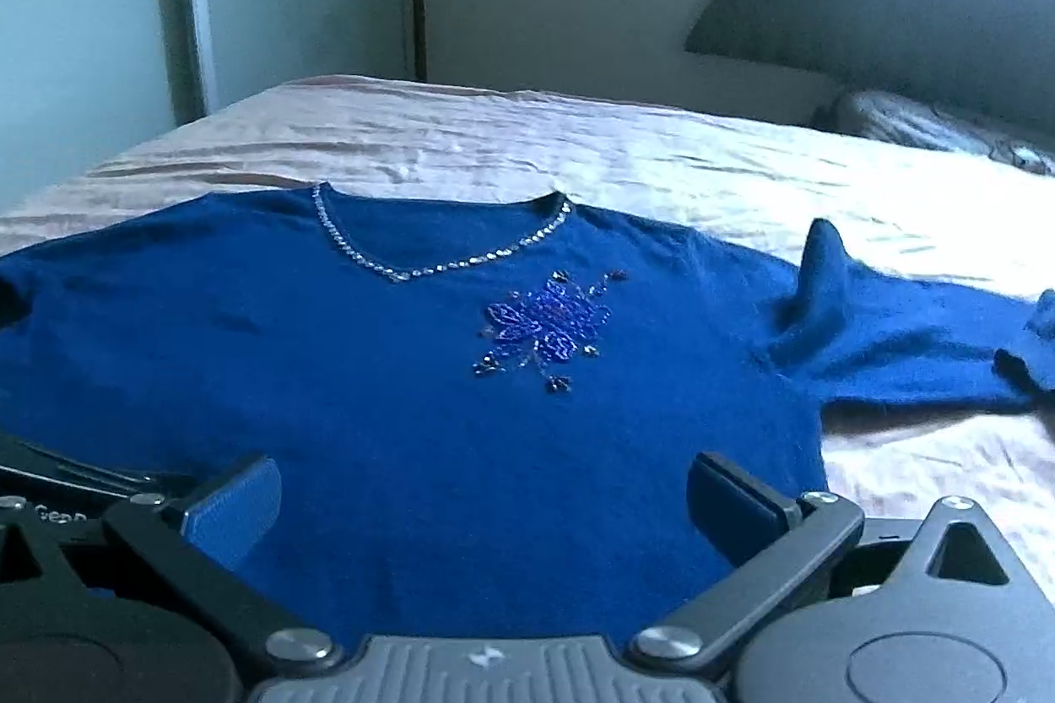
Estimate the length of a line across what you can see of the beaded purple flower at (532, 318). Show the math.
Physical span ≈ 6.0 cm
Edge pixels: (485, 308), (600, 334)
Span in the image = √((600 − 485)² + (334 − 308)²) = 118 px
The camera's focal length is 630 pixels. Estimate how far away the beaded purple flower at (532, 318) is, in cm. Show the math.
Distance from the camera = focal length × physical span / span in the image = 630 × 6.0 / 118 = 32.0 cm
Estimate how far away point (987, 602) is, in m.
0.051
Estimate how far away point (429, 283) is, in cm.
35.1
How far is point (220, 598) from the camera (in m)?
0.064
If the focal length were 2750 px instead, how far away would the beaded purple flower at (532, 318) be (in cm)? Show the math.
Distance from the camera = focal length × physical span / span in the image = 2750 × 6.0 / 118 = 139.8 cm
